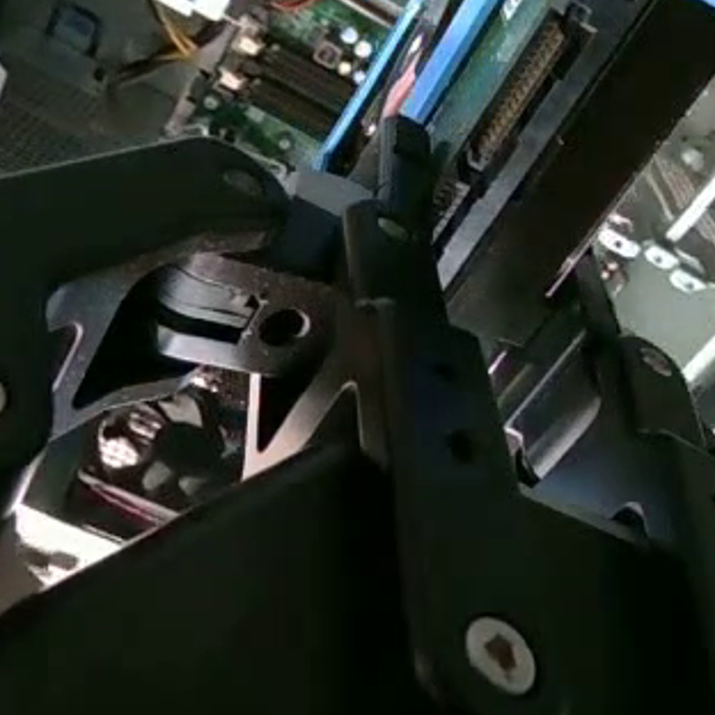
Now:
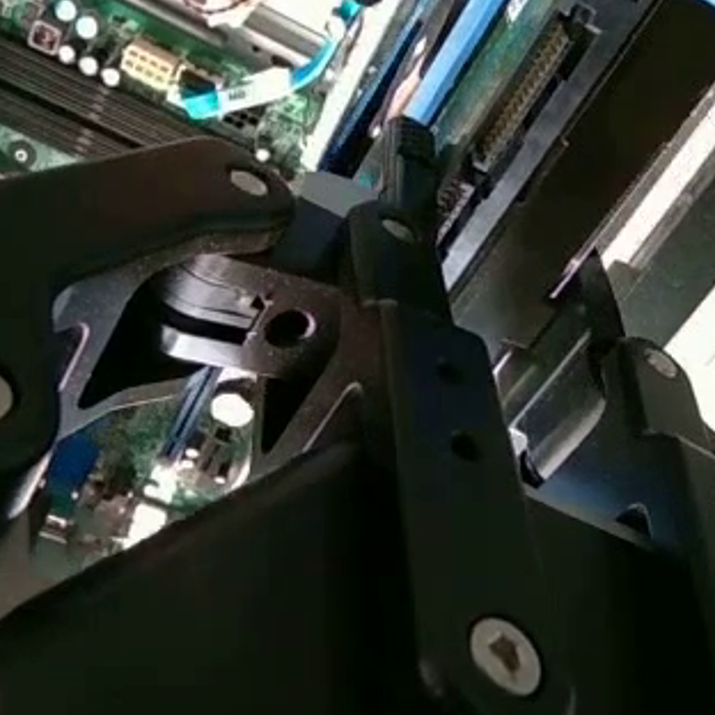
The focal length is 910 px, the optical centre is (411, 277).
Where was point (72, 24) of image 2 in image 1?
[352, 45]
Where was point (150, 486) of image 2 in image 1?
hidden
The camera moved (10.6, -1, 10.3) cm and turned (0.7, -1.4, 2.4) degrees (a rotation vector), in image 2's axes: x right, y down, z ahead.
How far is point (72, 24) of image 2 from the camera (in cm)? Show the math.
Same point in image 1: (352, 45)
Lens distortion: small
With the camera's turn undone = (352, 45) rotated by (-0.7, 1.4, -2.4) degrees = (365, 59)
Parallax in x = 365 - 72 = 293 px
Pixels from centre = 365 - 411 = -46 px
Depth = (focal length * move right - pixels from centre * move ahead) / parallax = (910 * 10.6 - (-46) * 10.3) / 293 = (9646 - (-473.8)) / 293 = 10119.8 / 293 = 34.5 cm
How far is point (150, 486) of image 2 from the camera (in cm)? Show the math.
Same point in image 1: hidden, so can't triangulate
Depth ~ 47.5 cm
